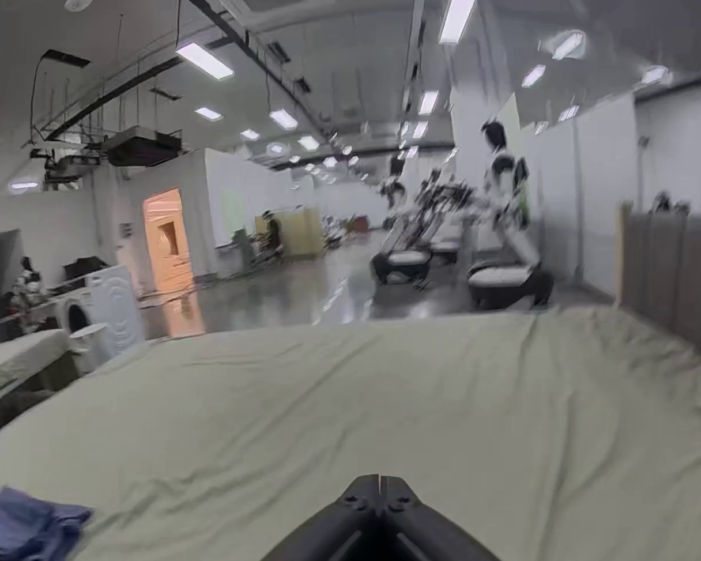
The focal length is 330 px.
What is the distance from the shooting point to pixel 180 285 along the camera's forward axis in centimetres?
741.9

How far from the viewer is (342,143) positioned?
8.81 metres

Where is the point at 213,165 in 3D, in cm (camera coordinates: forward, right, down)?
(714.2, -321.5, -280.1)

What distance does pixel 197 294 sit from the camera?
6.15 meters

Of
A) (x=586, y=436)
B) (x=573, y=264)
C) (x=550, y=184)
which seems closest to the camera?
(x=586, y=436)

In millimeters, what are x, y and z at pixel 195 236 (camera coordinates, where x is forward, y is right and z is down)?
(7208, -3607, -1143)

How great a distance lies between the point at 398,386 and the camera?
2.054 ft

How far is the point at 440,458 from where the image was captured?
39.6 centimetres

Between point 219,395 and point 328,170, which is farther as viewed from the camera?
point 328,170

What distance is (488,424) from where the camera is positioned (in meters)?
0.46

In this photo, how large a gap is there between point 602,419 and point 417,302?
111.77 inches

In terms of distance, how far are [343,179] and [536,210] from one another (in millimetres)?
5416

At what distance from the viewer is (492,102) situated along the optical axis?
5.41m

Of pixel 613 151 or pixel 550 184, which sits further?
pixel 550 184

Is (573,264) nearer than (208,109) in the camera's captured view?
Yes

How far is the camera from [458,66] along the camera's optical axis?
5402 mm

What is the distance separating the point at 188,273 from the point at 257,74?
5.05 m

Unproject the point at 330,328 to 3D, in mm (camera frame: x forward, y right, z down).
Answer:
(1071, -66, 158)

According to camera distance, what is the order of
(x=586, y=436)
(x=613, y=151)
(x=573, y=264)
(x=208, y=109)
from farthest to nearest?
(x=208, y=109) → (x=573, y=264) → (x=613, y=151) → (x=586, y=436)

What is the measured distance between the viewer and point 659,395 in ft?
1.33

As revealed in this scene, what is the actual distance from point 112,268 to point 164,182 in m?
5.63

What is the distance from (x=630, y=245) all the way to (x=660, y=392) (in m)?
0.65

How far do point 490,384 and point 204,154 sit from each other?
785.0 centimetres
